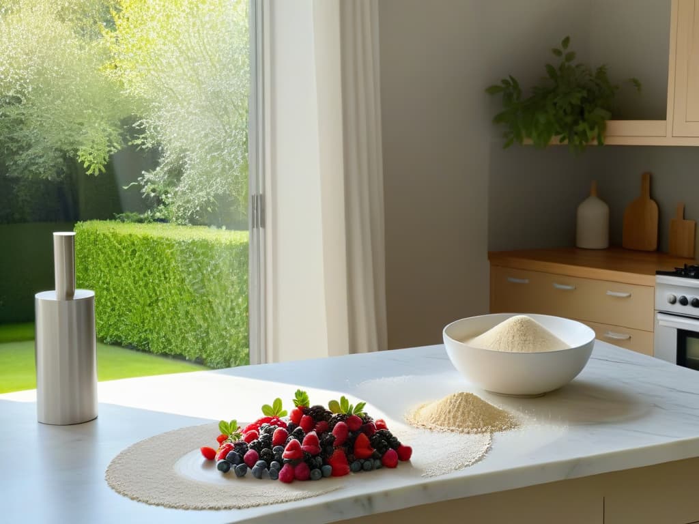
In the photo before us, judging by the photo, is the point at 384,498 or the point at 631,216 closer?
the point at 384,498

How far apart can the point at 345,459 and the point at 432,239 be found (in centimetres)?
295

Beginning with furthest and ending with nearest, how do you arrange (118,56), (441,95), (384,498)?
1. (441,95)
2. (118,56)
3. (384,498)

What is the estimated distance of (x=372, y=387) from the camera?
1.92m

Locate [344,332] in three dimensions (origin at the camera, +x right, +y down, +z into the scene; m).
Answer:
(-0.02, 0.32, 3.83)

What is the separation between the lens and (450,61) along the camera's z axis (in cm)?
427

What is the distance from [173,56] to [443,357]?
86.1 inches

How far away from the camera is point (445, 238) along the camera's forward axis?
4375mm

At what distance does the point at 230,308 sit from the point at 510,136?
1714 millimetres

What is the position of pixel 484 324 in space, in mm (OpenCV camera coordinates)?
(323, 150, 2039)

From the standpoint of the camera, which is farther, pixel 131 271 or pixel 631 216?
pixel 631 216

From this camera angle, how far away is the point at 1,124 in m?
3.40

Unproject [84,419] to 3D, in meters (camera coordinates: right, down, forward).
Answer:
(-0.52, 0.31, 1.69)

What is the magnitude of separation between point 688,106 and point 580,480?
2.67 metres

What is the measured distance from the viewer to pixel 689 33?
12.2ft

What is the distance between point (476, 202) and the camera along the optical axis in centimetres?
446

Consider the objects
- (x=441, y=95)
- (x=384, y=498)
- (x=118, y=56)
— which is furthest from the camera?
(x=441, y=95)

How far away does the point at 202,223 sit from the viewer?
3883 millimetres

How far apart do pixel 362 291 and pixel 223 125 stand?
0.99m

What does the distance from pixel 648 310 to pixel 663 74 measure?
136cm

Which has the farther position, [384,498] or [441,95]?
[441,95]

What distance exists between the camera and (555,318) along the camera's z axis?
2025 mm

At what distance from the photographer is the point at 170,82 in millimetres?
3752
